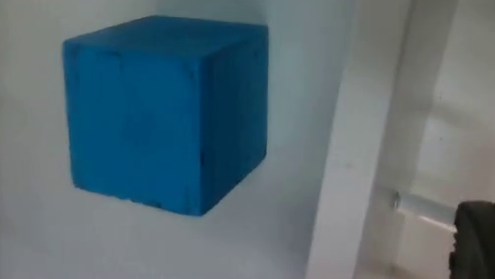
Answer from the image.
width across the blue block (metres) = 0.07
camera-to-blue block distance (metres) = 0.18
